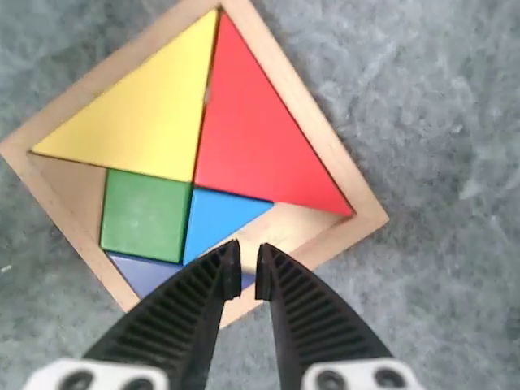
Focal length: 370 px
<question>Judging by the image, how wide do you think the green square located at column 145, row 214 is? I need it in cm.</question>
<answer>About 3.6 cm.</answer>
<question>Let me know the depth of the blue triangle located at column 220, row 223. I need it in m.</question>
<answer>Around 0.159 m.</answer>
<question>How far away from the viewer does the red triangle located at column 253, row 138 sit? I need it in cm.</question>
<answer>Roughly 15.2 cm from the viewpoint.</answer>
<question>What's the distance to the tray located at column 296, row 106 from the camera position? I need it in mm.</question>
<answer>It's about 150 mm away.</answer>
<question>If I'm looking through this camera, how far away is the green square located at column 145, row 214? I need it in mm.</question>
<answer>The camera is 158 mm from the green square located at column 145, row 214.</answer>
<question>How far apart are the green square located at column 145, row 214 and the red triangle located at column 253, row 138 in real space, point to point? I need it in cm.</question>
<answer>approx 5.7 cm</answer>
